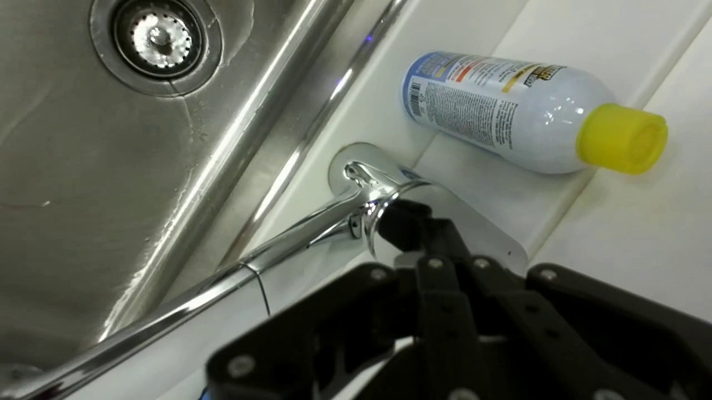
Measured from the camera, the yellow cap near (x=622, y=139) is 20.4 centimetres away.
The depth of the spot at (x=587, y=43) is 30.2 centimetres.
The camera is separated from the spot at (x=47, y=177) by 39.5 centimetres.
Taking depth into account, the yellow cap near (x=622, y=139) and the spot at (x=657, y=95) are 8.8 centimetres apart.
Relative to the camera, the spot at (x=171, y=31) sits at a depth of 39.3 centimetres.
Judging by eye, the spot at (x=166, y=322) is 19.6 centimetres from the camera.
Measured from the camera, the spot at (x=657, y=95) is 25.9 centimetres away.
The camera is separated from the spot at (x=514, y=213) by 28.7 centimetres.
